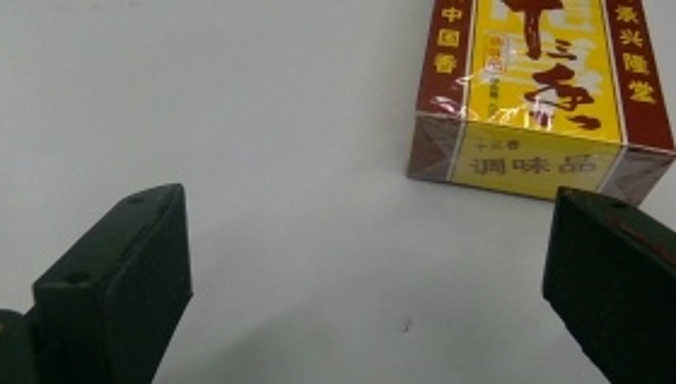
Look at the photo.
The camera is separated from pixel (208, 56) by 172 millimeters.
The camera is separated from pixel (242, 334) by 115 millimeters.
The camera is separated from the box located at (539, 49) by 138 millimeters.
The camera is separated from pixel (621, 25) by 145 millimeters.
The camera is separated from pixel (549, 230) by 133 millimeters.
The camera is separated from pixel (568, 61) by 135 millimeters.
